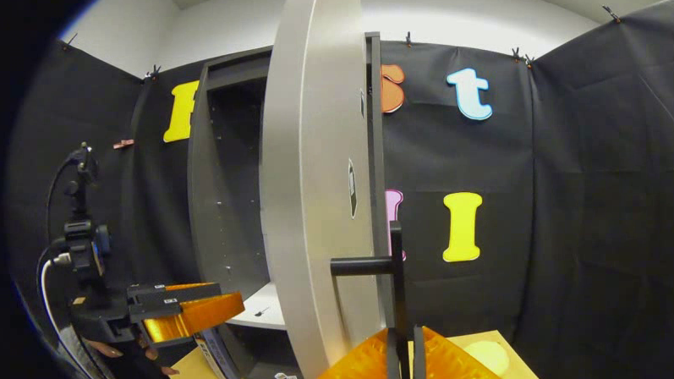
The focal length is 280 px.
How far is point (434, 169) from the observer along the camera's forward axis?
0.99m

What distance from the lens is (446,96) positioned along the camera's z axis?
985mm

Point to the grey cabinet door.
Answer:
(309, 174)

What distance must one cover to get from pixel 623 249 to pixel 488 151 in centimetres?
68.8

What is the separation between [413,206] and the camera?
996 mm

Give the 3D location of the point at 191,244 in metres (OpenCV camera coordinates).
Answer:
(-0.643, 0.248, 1.028)

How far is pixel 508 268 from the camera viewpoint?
3.097ft

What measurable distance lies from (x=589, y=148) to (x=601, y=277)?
21.10 inches

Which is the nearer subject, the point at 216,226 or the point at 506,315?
the point at 216,226

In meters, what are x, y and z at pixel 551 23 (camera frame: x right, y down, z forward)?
(1.272, -1.318, 1.021)

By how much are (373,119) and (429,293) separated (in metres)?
0.88

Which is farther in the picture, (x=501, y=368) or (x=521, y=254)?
(x=521, y=254)

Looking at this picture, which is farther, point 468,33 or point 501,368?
point 468,33

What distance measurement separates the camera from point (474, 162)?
0.97m

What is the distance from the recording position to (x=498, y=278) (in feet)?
3.12

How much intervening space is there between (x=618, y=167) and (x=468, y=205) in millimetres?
612

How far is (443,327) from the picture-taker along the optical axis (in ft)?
3.19

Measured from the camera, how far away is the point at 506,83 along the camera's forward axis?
37.44 inches
